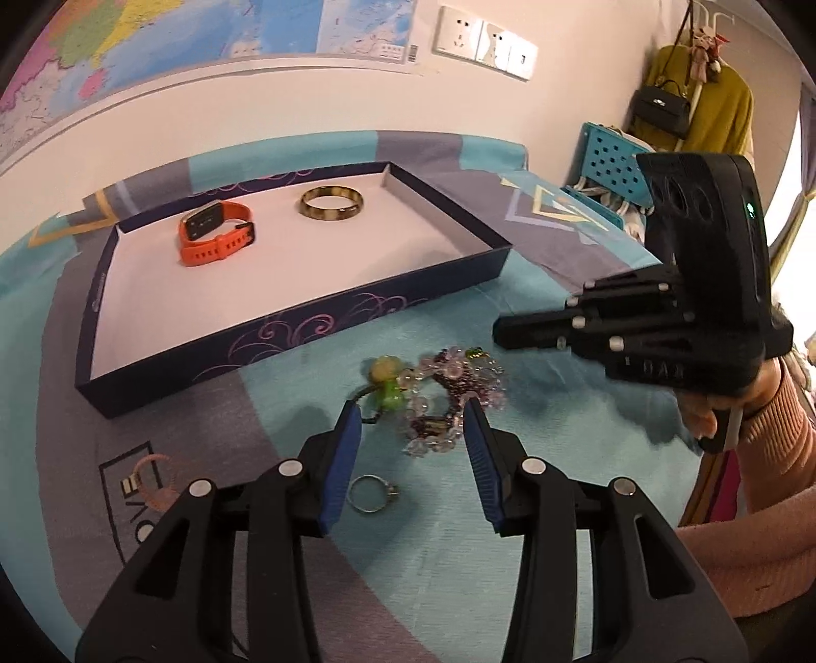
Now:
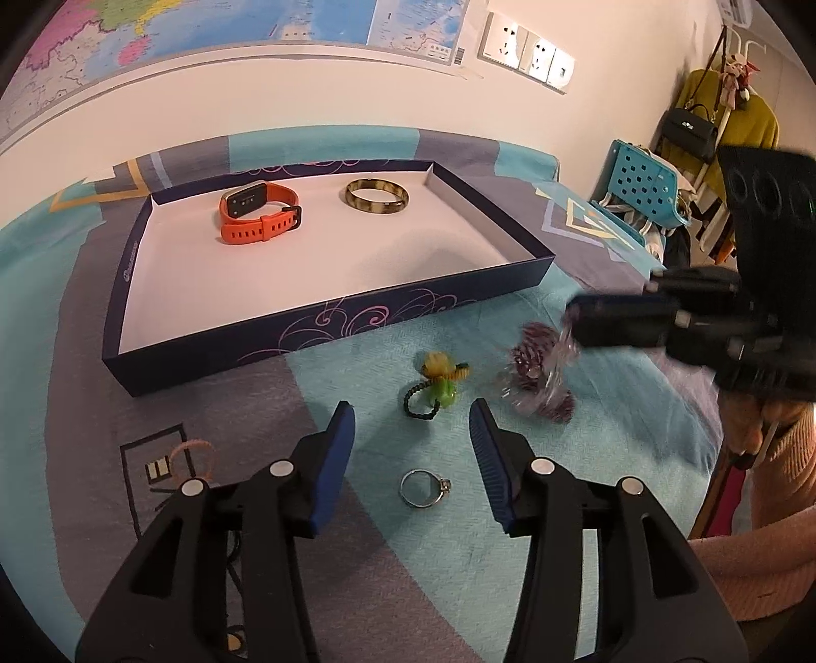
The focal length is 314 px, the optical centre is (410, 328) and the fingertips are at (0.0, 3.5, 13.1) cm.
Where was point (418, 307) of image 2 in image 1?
[365, 311]
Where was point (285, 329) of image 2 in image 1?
[232, 345]
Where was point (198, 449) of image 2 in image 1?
[164, 463]
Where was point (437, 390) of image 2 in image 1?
[382, 394]
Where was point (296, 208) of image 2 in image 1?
[249, 224]
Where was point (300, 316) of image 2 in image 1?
[244, 331]
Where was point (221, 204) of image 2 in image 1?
[180, 228]
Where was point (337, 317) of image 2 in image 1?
[280, 330]
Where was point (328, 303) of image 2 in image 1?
[269, 316]
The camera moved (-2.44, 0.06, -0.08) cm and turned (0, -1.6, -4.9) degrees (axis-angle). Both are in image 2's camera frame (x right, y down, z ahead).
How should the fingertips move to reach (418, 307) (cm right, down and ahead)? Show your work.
Match in image 1: (365, 311)
Lens distortion: small
Corrected for the turn = (365, 311) rotated by (0, 1.6, 4.9) degrees = (376, 308)
Shift in x = 376 - 418 = -42 px
Pixels from centre = 376 - 410 = -34 px
Depth = (focal length · move right - pixels from centre · move ahead) / shift = (314 · (-2.44) - (-34) · (-0.08)) / (-42) = (-766.16 - 2.72) / (-42) = -768.88 / (-42) = 18.3 cm
Right of the camera = (x - centre x) · depth / focal length = (418 - 410) · 18.3 / 314 = 0.5 cm
Down from the camera = (y - centre y) · depth / focal length = (307 - 328) · 18.3 / 314 = -1.2 cm
Offset = (right, down, depth) - fingertips = (0.5, -1.2, 18.3) - (0.0, 3.5, 13.1) = (0.5, -4.7, 5.2) cm
Between the fingers? no
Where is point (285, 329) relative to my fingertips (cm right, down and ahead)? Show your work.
Match in image 1: (232, 345)
Lens distortion: too large to triangulate
Depth by eye ≈ 13.8 cm
Right of the camera ≈ -5.8 cm
Down from the camera ≈ 0.0 cm
Offset = (right, down, depth) - fingertips = (-5.8, 0.0, 13.8) - (0.0, 3.5, 13.1) = (-5.8, -3.5, 0.7) cm
Between the fingers? no
